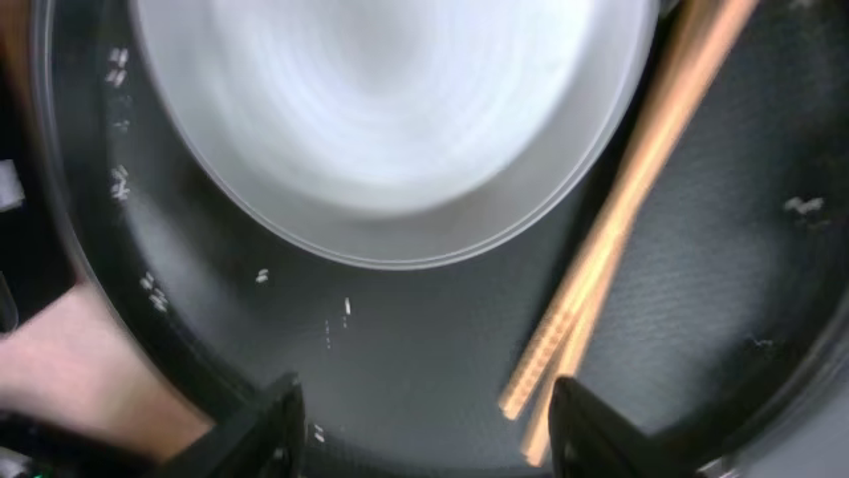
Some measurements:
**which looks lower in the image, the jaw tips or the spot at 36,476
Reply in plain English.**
The spot at 36,476 is lower in the image.

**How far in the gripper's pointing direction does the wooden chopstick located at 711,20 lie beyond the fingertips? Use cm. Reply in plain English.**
About 8.3 cm, forward only.

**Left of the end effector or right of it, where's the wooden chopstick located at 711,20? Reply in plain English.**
Easy: right.

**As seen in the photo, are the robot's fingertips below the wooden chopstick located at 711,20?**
Yes.

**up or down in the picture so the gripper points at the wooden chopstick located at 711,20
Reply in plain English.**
The gripper should go up.

